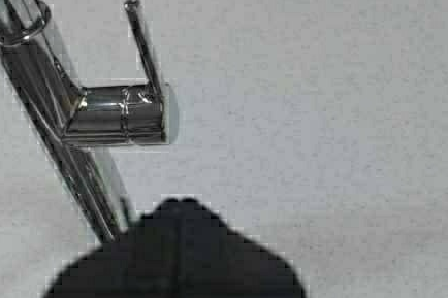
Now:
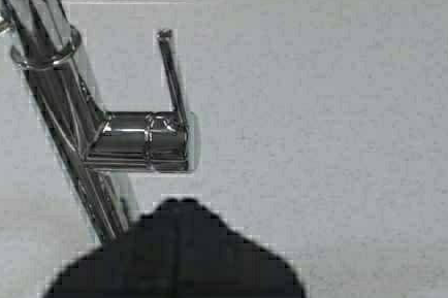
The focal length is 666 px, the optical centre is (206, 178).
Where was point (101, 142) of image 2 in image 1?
[77, 118]
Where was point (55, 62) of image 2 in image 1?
[25, 37]
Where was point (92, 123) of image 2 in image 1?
[68, 98]
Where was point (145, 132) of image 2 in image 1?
[121, 106]
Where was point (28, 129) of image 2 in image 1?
[16, 115]
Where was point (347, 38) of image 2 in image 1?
[331, 9]
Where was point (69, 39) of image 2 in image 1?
[38, 14]
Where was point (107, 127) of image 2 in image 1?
[83, 102]
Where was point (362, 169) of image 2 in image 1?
[349, 138]
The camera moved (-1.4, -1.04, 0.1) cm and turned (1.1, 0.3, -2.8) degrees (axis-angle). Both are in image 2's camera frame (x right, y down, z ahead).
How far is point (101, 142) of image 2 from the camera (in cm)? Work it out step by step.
Same point in image 1: (77, 118)
Lens distortion: small
Corrected for the turn = (77, 118) rotated by (-1.1, -0.3, 2.8) degrees = (76, 125)
Shift in x = 76 - 101 = -25 px
Pixels from centre = 76 - 206 = -130 px
Depth = (focal length * move right - pixels from centre * move ahead) / shift = (666 * (-1.4) - (-130) * 0.1) / (-25) = (-932.4 - (-13)) / (-25) = -919.4 / (-25) = 36.8 cm
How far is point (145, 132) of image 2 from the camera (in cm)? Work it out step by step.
Same point in image 1: (121, 106)
Lens distortion: small
Corrected for the turn = (121, 106) rotated by (-1.1, -0.3, 2.8) degrees = (121, 115)
Shift in x = 121 - 145 = -24 px
Pixels from centre = 121 - 206 = -85 px
Depth = (focal length * move right - pixels from centre * move ahead) / shift = (666 * (-1.4) - (-85) * 0.1) / (-24) = (-932.4 - (-8.5)) / (-24) = -923.9 / (-24) = 38.5 cm
